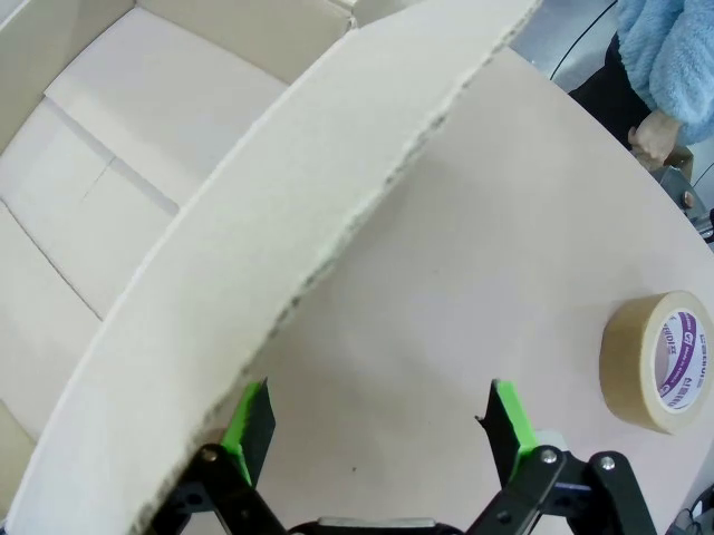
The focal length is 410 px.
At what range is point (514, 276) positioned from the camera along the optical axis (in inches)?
11.04

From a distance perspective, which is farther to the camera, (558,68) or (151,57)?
(558,68)

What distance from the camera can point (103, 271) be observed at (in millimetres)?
258

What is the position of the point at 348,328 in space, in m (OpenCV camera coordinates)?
(0.001, 0.032, 0.265)

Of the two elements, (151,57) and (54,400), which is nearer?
(54,400)

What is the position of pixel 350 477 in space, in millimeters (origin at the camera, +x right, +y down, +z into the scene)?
(2, 133, 250)

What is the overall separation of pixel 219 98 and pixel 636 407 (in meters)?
0.392

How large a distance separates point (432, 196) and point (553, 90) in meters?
0.176

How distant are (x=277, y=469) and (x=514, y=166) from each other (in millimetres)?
286

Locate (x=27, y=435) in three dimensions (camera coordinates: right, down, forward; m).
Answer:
(-0.252, 0.123, 0.229)

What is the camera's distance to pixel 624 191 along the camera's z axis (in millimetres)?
300

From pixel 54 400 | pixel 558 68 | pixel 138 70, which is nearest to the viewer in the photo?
pixel 54 400

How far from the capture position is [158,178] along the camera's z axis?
10.68 inches

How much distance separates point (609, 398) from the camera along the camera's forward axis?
261 mm

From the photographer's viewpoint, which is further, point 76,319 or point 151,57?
point 151,57

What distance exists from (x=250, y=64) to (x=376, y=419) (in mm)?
287

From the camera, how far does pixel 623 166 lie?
0.999 feet

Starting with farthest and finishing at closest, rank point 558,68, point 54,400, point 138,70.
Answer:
point 558,68
point 138,70
point 54,400

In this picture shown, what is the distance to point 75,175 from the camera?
268mm

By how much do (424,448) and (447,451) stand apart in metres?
0.017

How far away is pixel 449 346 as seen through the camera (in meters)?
0.269

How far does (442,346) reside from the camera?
26.9 centimetres

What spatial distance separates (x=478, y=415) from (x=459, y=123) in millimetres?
222
